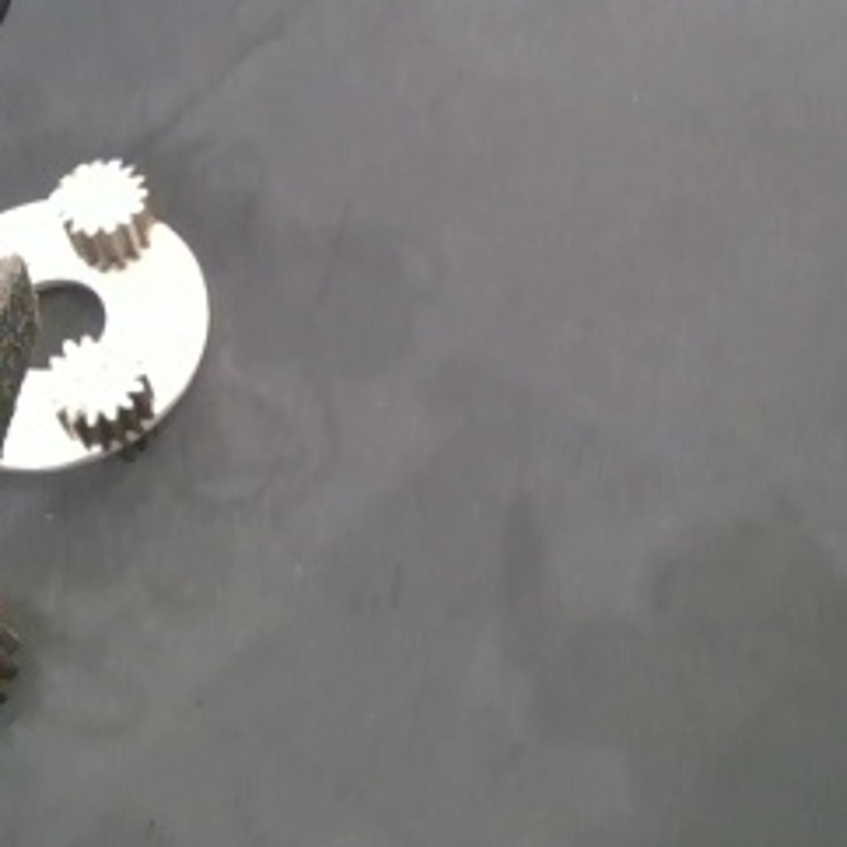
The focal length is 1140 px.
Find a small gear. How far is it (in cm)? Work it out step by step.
Pixel: (103, 197)
Edge pixels: (87, 167), (129, 260)
Span in pixels = sqrt((129 - 87)^2 + (260 - 167)^2) = 102 px
Real span: about 4.6 cm
Depth = focal length * real span / span in pixels = 1140 * 4.6 / 102 = 51.4 cm
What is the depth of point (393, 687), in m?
0.429
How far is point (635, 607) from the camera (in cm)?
44.1
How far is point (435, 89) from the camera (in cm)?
58.1
